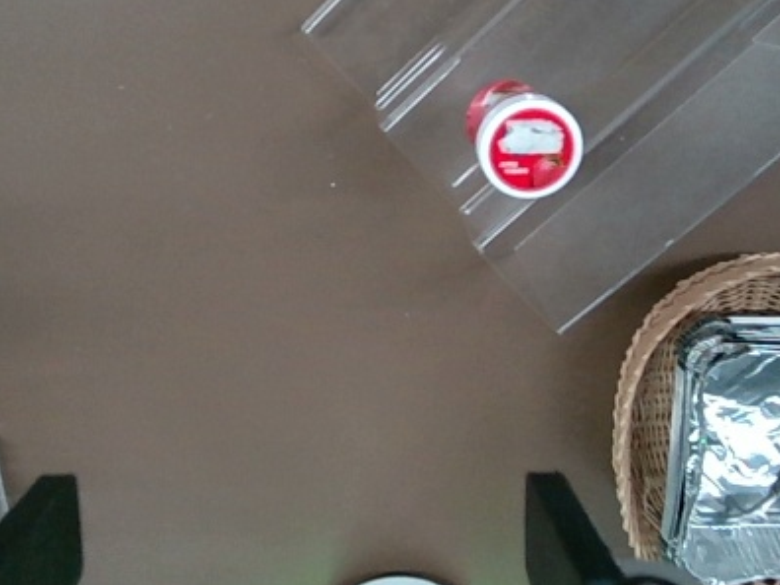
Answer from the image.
[INFO] the red-lidded canister offset from the jaw tips along pointing direction: 255 mm
[INFO] L/R offset from the gripper to the red-lidded canister: 99 mm right
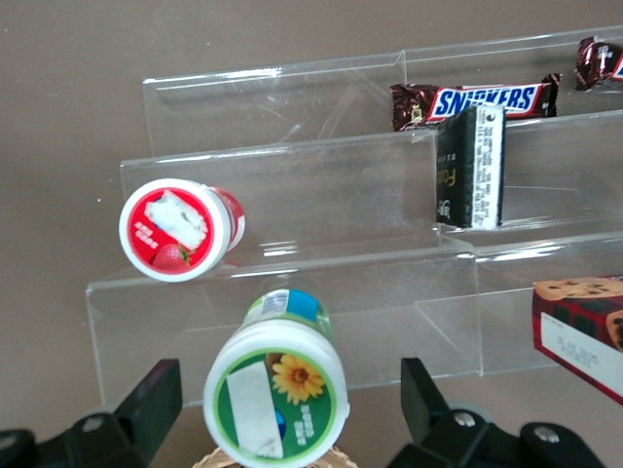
[INFO] L/R offset from the gripper to the green gum: 4 mm left
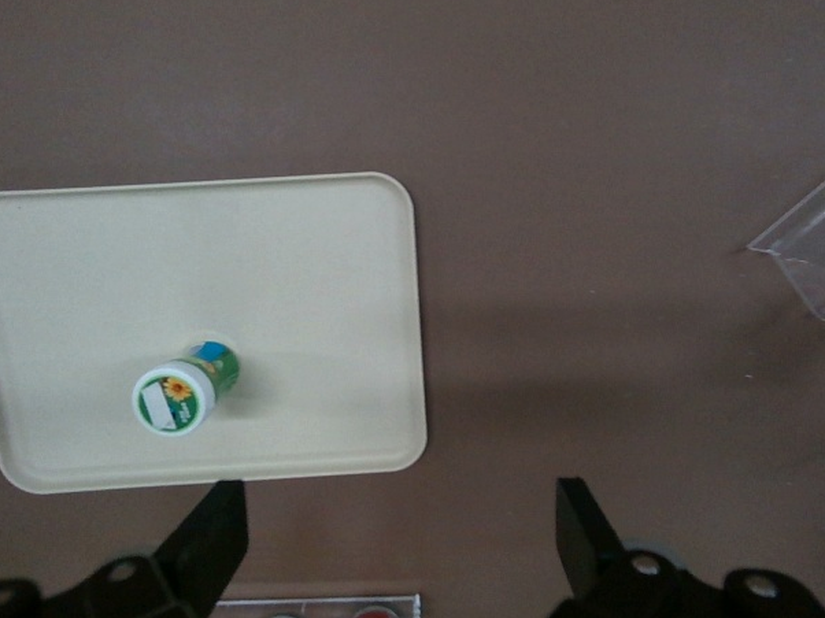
[INFO] L/R offset from the gripper to the tray located at <321, 272>: 92 mm left
